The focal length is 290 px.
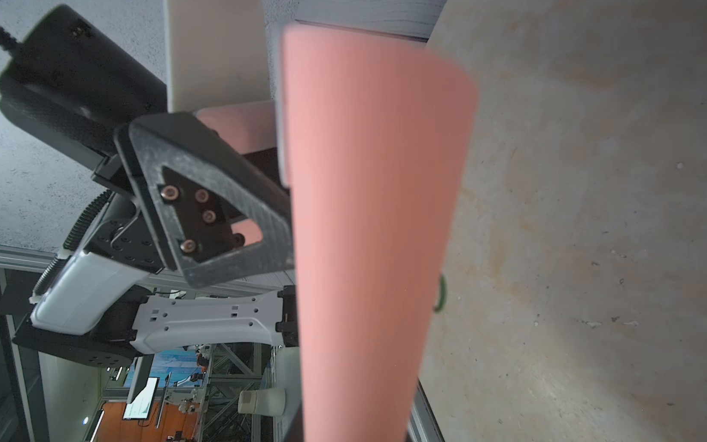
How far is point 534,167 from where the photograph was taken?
28.5 cm

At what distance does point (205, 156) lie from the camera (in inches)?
3.50

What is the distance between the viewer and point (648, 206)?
20.6cm

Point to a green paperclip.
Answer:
[441,296]

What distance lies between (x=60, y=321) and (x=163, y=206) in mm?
322

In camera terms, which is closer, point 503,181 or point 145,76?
point 145,76

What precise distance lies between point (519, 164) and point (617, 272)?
0.412 ft

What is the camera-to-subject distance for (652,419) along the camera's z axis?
0.181m

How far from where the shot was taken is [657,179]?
0.204 meters

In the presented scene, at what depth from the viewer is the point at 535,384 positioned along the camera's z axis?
242mm

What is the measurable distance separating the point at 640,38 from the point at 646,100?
0.051 meters

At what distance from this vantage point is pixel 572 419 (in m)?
0.215

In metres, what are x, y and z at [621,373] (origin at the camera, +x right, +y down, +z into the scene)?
(0.182, 0.096, 0.198)

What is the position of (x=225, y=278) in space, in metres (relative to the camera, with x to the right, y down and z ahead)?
(-0.048, 0.020, 0.106)

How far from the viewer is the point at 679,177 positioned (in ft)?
0.642

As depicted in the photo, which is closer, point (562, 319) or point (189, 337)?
point (562, 319)

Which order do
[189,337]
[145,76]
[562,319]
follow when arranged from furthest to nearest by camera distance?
[189,337] → [562,319] → [145,76]

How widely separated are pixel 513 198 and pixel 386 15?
0.365 m
